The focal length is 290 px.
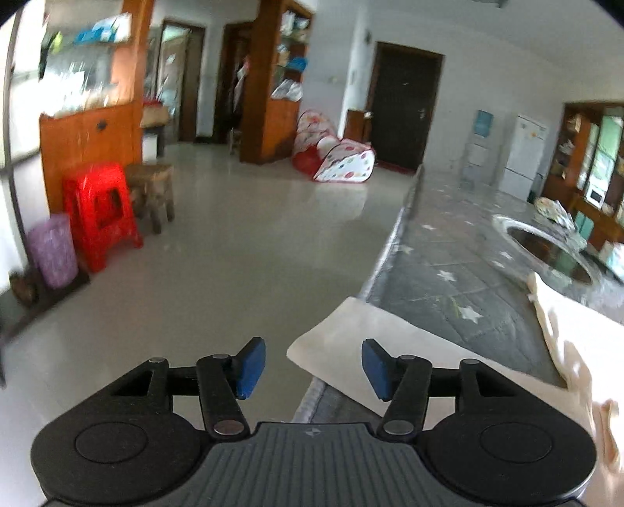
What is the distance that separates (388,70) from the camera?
142.52 inches

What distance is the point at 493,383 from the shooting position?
0.244 ft

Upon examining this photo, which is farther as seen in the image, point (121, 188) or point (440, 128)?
point (440, 128)

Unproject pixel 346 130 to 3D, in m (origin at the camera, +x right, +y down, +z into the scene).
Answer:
(0.457, -2.003, 3.694)

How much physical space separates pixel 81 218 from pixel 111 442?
148.2cm

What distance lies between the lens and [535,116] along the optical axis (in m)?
2.918

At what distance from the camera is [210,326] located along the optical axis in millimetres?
1097

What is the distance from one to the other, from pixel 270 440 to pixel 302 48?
13.841ft

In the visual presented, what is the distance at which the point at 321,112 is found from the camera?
342.0cm

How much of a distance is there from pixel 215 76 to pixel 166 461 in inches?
188.01

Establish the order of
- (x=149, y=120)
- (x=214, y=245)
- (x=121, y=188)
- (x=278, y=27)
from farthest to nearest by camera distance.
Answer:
(x=149, y=120)
(x=278, y=27)
(x=214, y=245)
(x=121, y=188)

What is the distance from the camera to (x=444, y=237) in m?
0.399

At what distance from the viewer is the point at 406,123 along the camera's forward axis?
12.915 feet

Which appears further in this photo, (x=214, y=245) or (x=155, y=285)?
(x=214, y=245)

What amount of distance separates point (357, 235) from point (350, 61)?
2685 mm

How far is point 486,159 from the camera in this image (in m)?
3.574

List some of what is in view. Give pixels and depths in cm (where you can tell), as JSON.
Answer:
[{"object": "purple bin", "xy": [53, 249]}, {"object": "wooden stool", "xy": [152, 195], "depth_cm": 149.3}, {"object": "red stool", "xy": [101, 214], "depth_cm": 118.1}]

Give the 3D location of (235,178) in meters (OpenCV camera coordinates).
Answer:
(-0.777, -0.942, 2.701)
